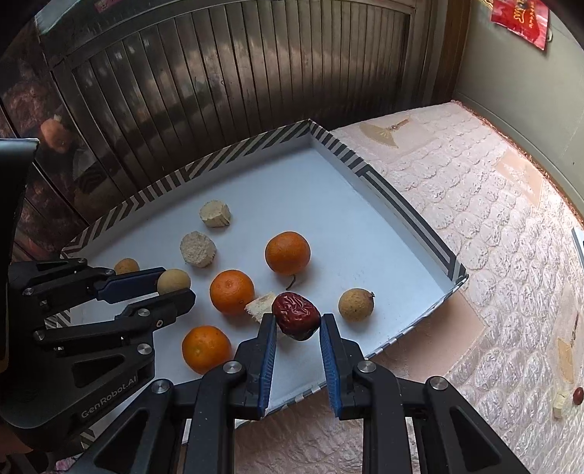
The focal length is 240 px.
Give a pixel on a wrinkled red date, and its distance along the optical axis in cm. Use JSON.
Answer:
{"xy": [297, 315], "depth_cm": 11.3}

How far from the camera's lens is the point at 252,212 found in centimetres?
22.1

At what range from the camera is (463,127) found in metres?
0.325

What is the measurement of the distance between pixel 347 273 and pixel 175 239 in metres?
0.162

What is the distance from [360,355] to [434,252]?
12.0 centimetres

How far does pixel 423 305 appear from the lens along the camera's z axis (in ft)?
0.523

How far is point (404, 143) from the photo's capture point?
0.281 metres

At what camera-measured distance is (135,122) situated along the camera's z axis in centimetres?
23.4

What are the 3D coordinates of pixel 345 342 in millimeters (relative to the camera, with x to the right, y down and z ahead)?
(23, 44, 92)

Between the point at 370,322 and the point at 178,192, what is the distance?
0.222 meters

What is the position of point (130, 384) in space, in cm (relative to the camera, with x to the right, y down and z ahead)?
(-6.7, 5.8, 6.7)

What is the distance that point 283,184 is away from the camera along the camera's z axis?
23.9 centimetres

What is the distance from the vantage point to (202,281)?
0.605ft

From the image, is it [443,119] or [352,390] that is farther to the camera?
[443,119]

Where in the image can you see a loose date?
[577, 396]

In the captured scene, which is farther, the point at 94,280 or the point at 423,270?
the point at 423,270

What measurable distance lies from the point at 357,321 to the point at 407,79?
59.7 cm

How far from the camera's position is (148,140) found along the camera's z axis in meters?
0.265

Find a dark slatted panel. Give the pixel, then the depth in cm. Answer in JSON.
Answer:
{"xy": [214, 83], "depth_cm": 26.8}

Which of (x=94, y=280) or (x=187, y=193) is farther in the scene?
(x=187, y=193)

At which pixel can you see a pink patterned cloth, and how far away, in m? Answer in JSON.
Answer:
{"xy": [485, 238], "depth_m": 0.191}
